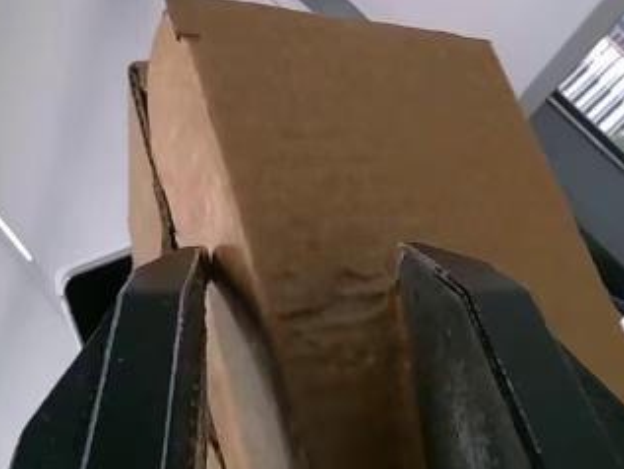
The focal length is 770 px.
[request] Find the depth of the surface at column 404, row 343.
[reply] About 10.0 cm
[request] Find the depth of the surface at column 585, row 286.
[reply] About 13.4 cm
[request] Find the depth of the surface at column 347, row 460.
[reply] About 9.0 cm
[request] Find the depth of the surface at column 585, row 404.
[reply] About 6.6 cm
